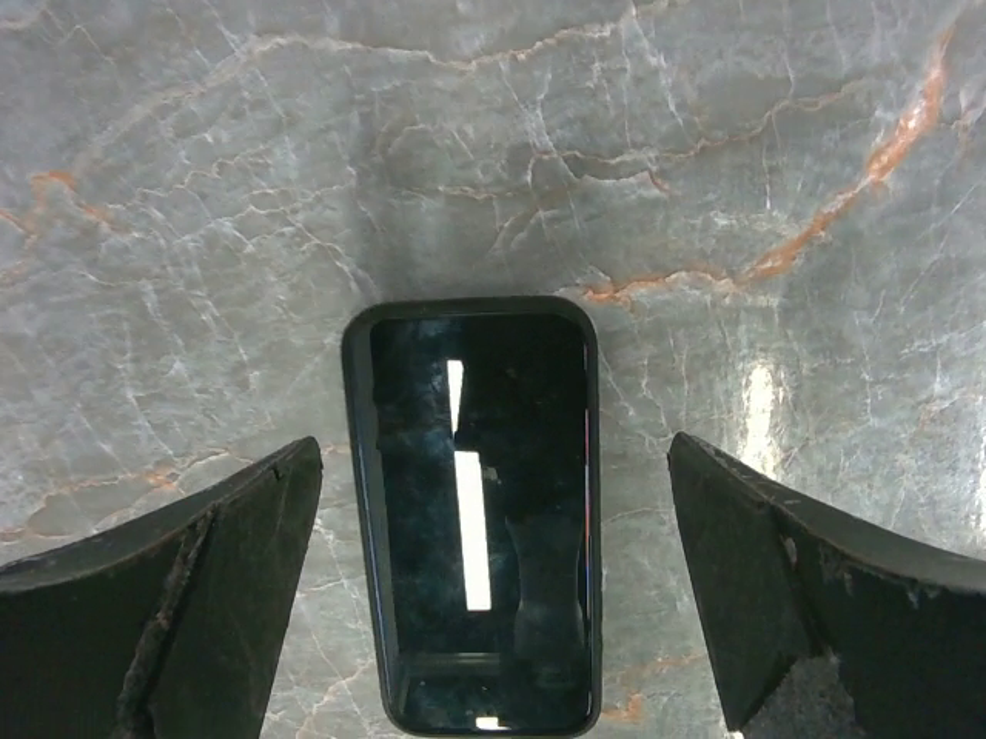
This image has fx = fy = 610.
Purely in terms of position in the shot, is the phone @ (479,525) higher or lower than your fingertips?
The phone @ (479,525) is lower in the shot.
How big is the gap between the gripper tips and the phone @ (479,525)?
I estimate 2.1 inches.
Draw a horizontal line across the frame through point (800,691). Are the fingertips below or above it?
The fingertips appear above point (800,691) in the frame.
